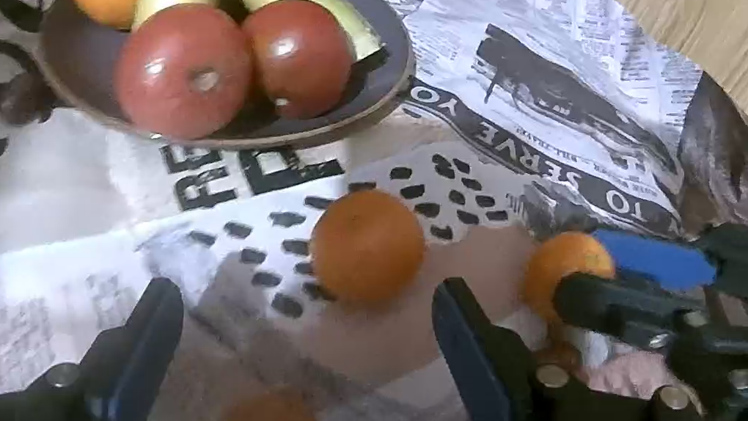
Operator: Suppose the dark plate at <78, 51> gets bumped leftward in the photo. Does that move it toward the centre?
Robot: No.
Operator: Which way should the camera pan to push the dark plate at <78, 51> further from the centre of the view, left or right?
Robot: Right.
